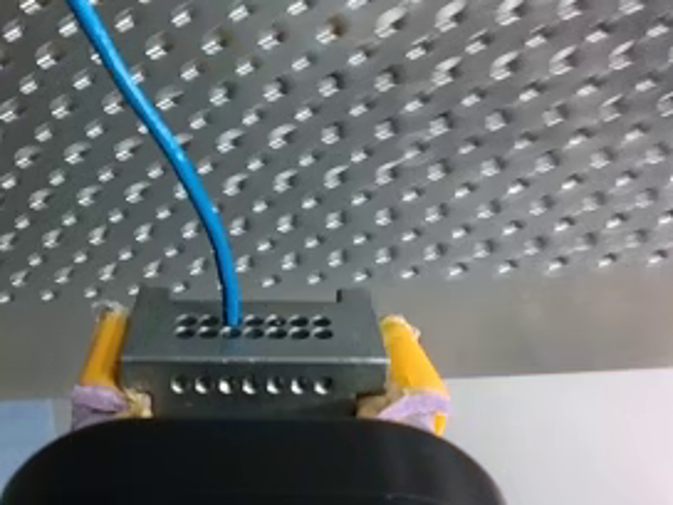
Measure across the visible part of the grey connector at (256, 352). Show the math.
Physical size ≈ 4.0 cm
Opposite edges: (125, 351), (384, 354)
Apparent size = √((384 - 125)² + (354 - 351)²) = 259 px
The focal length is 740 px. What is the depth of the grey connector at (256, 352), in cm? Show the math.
Depth = focal length × physical size / apparent size = 740 × 4.0 / 259 = 11.4 cm
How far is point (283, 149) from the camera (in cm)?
28.4
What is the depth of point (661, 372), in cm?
34.9
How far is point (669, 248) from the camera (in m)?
0.304
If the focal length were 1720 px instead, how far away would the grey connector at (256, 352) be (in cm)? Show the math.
Depth = focal length × physical size / apparent size = 1720 × 4.0 / 259 = 26.6 cm
